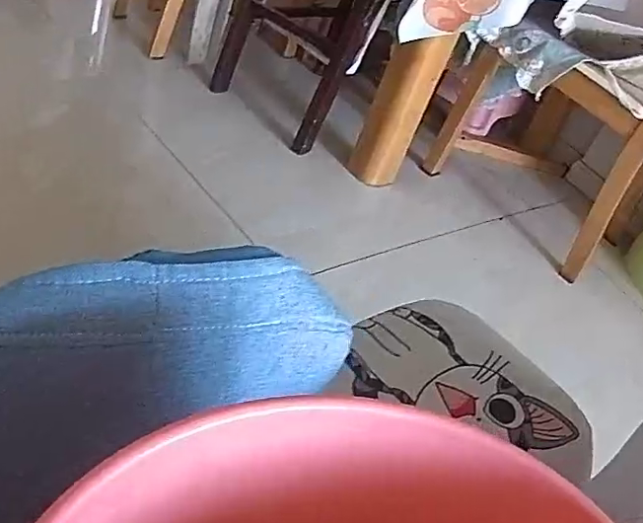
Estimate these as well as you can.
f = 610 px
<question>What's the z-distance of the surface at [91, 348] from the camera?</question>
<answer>approx. 9.0 in</answer>
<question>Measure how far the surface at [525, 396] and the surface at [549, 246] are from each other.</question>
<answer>approx. 35.6 in</answer>
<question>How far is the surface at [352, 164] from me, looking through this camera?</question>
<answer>approx. 52.3 in</answer>
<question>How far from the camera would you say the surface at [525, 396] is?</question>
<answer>approx. 22.3 in</answer>
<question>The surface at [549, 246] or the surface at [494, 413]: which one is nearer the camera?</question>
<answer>the surface at [494, 413]</answer>
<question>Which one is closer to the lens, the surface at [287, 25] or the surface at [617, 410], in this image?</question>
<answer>the surface at [617, 410]</answer>
